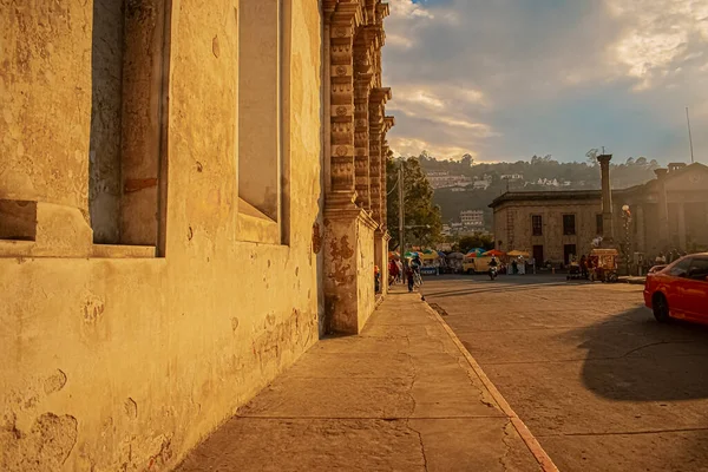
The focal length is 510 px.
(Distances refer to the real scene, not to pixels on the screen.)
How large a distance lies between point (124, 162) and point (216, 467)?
199cm

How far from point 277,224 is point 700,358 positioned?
5.99 m

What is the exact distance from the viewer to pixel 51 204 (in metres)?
2.36

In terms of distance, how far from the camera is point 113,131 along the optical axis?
3.14 meters

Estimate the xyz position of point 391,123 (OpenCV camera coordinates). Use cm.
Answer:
(145, -440, 2002)

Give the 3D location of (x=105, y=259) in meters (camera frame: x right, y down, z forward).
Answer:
(-1.25, 0.12, 2.57)

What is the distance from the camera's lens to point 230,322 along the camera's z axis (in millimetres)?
4250

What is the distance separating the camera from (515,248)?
53.1 meters

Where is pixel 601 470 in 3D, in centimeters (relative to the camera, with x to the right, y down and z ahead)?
(164, 156, 340)

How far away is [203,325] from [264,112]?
335cm

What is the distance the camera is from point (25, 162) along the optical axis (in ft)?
7.43

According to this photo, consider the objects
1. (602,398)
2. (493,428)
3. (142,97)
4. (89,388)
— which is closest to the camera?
(89,388)

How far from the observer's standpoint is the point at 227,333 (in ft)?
13.7

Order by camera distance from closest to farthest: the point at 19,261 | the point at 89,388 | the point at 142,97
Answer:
the point at 19,261, the point at 89,388, the point at 142,97

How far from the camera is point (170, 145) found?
126 inches

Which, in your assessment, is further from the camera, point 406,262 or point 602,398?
point 406,262

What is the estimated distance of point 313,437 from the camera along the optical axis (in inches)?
152

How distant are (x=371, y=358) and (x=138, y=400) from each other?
4458 mm

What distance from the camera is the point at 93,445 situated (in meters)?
2.45

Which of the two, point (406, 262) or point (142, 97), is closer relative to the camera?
point (142, 97)

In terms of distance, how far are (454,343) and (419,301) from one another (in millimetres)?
8890

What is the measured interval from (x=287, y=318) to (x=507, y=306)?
34.4 feet

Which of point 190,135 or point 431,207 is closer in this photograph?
point 190,135
